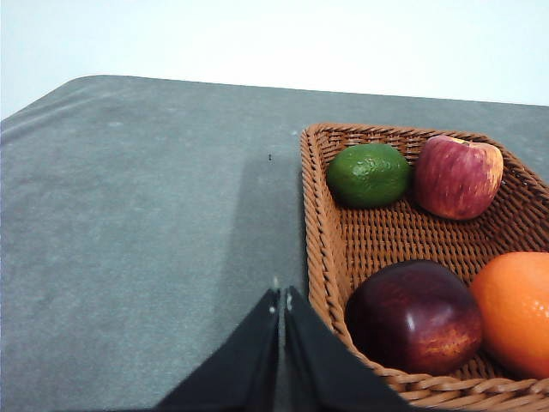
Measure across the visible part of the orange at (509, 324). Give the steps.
Physical span ≈ 6.6 cm
Opposite edges: (509, 253), (509, 369)
Apparent span = 369 − 253 = 116 px
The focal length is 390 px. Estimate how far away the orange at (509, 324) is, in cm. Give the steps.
Depth = focal length × physical span / apparent span = 390 × 6.6 / 116 = 22.2 cm
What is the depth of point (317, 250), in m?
0.229
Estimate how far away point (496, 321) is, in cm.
20.9
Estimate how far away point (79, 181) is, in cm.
39.2
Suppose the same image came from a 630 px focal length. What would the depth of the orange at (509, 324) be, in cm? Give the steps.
Depth = focal length × physical span / apparent span = 630 × 6.6 / 116 = 35.8 cm
